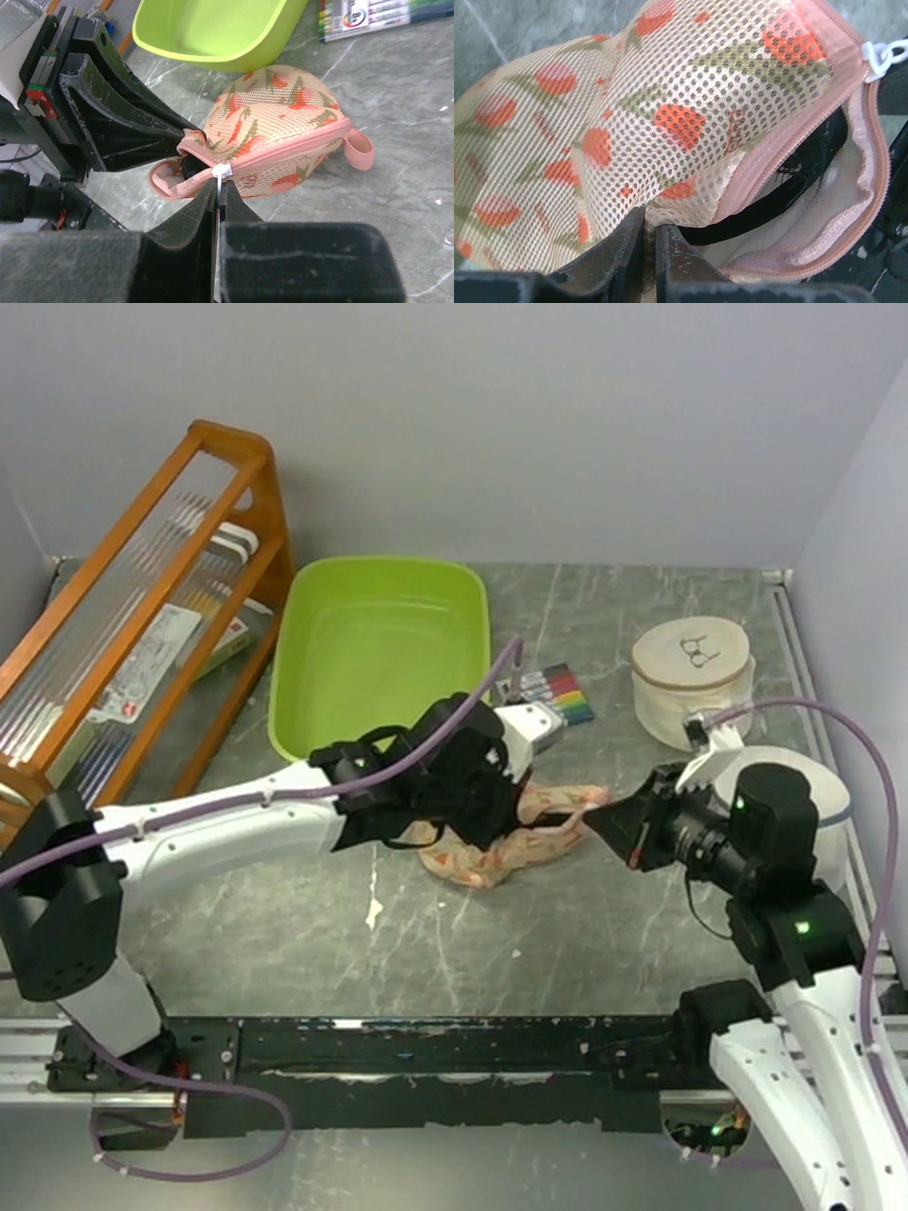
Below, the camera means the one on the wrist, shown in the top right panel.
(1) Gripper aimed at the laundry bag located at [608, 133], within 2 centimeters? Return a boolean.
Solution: false
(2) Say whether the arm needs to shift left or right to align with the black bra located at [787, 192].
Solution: right
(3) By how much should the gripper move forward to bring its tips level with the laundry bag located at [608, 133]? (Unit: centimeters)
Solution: It's 2.5 centimeters.
